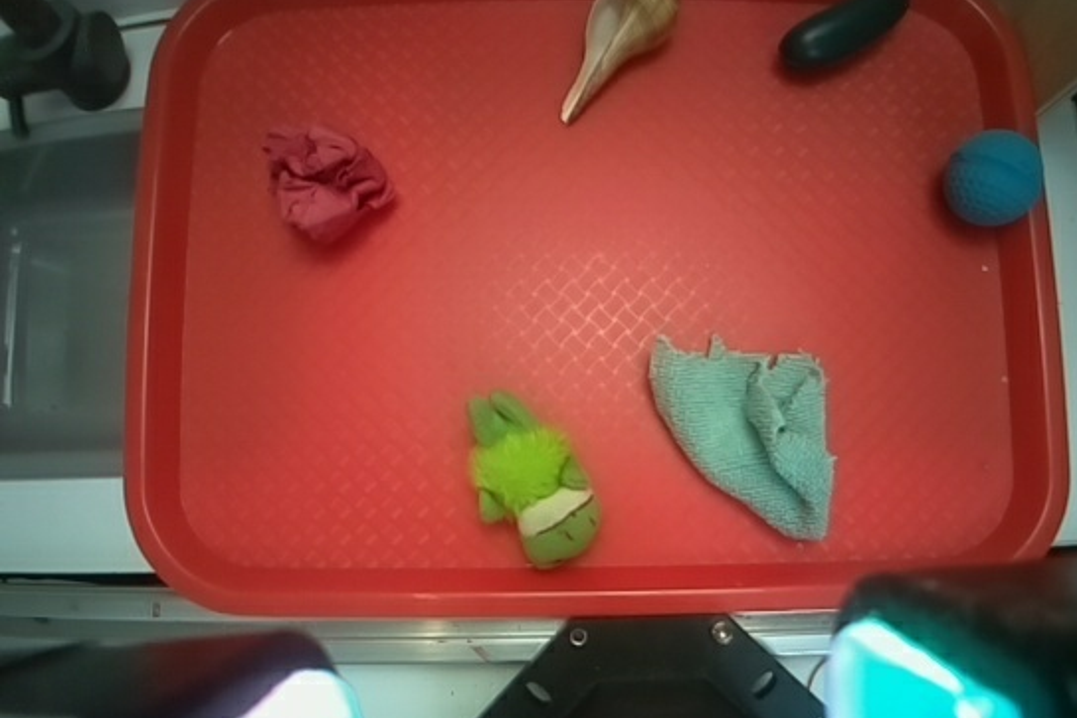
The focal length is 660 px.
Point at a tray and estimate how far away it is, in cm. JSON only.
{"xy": [497, 275], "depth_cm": 29.1}
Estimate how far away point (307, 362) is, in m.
0.29
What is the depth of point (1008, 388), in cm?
29.3
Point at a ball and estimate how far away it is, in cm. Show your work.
Location: (990, 177)
Opposite edges: (945, 178), (1042, 178)
Apparent size = 1042 - 945 = 97 px
Actual size ≈ 4.0 cm
Distance = focal length · actual size / apparent size = 660 · 4.0 / 97 = 27.2 cm
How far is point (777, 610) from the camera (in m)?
0.28
